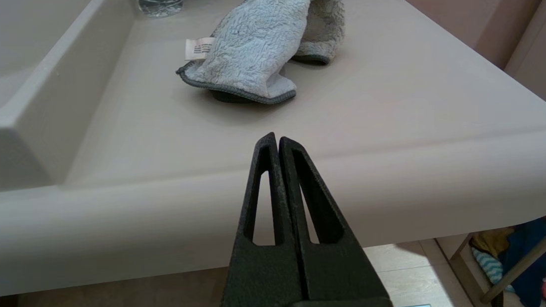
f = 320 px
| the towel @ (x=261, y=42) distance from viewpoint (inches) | 10.0 |
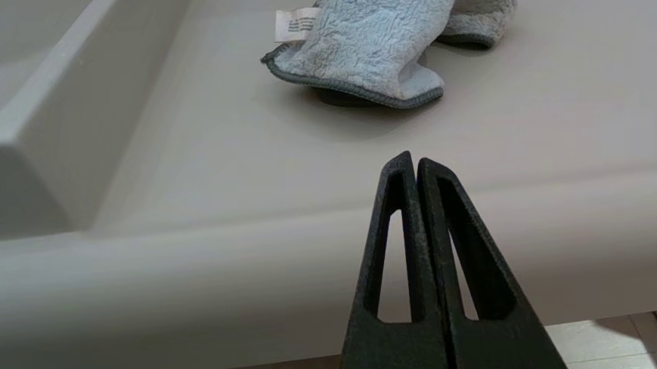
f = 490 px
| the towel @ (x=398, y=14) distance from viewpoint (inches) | 9.9 |
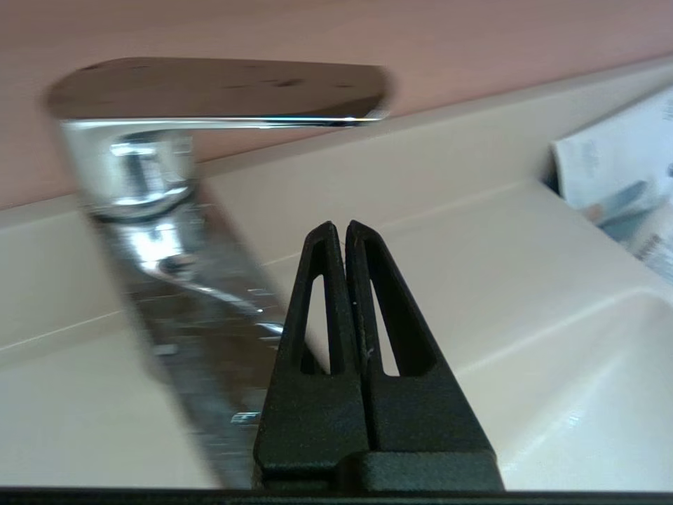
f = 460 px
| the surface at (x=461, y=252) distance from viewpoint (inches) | 12.3 |
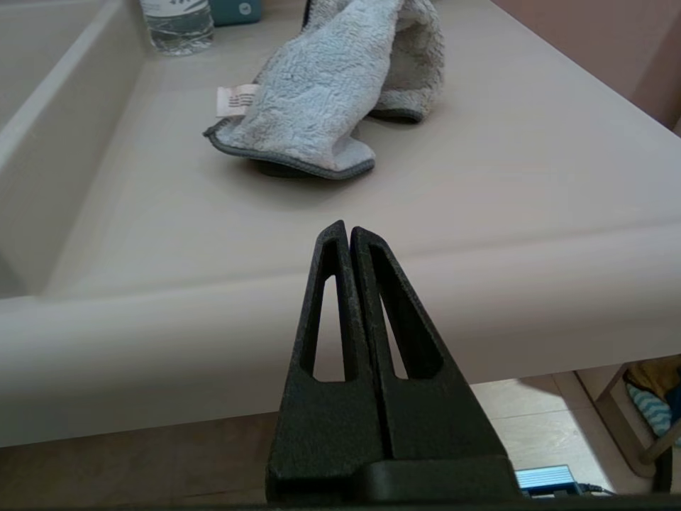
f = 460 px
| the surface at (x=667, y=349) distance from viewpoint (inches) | 10.1 |
